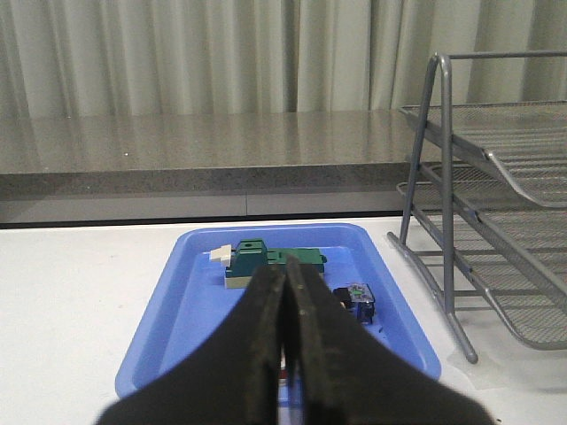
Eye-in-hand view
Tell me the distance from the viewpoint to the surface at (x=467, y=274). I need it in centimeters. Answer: 42.2 centimeters
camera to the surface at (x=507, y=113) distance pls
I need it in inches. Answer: 25.3 inches
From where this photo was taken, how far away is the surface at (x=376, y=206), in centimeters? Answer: 74.1 centimeters
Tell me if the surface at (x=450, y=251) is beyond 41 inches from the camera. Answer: no
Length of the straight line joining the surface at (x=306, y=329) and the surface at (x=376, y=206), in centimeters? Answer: 67.7 centimeters
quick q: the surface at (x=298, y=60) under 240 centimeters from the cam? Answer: yes
